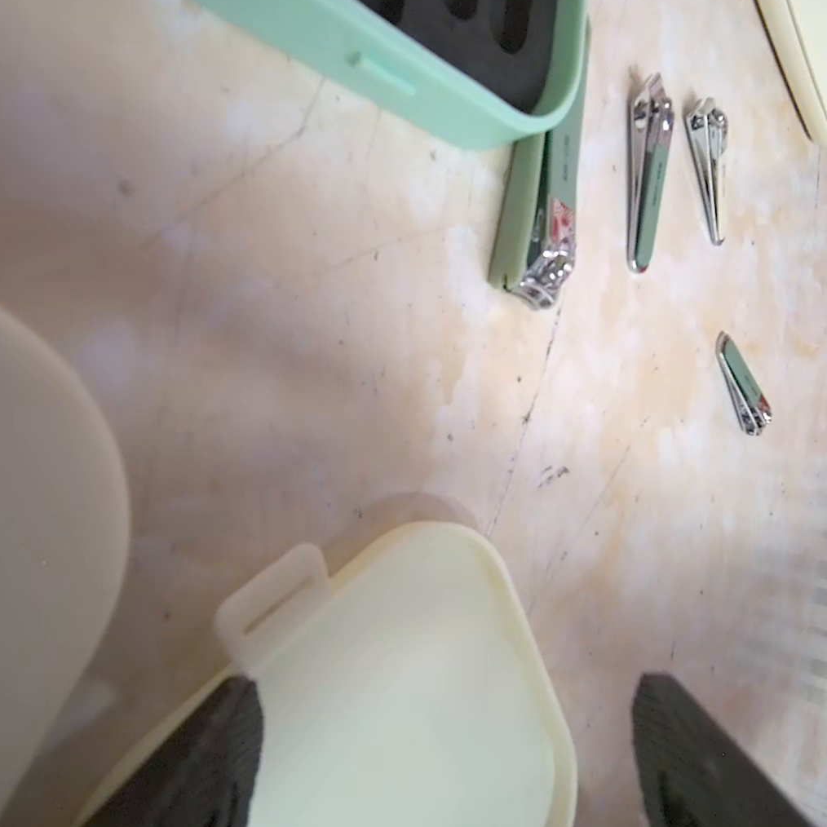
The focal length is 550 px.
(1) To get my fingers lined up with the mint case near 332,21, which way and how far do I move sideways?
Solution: 0.018 meters left
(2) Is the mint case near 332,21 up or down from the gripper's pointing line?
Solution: up
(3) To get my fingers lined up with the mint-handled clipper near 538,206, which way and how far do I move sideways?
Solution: 0.025 meters right
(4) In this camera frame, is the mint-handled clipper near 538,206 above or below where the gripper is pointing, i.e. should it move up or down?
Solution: up
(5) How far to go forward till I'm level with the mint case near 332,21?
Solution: 0.043 meters
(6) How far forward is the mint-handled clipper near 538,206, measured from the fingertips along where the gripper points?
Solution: 0.082 meters
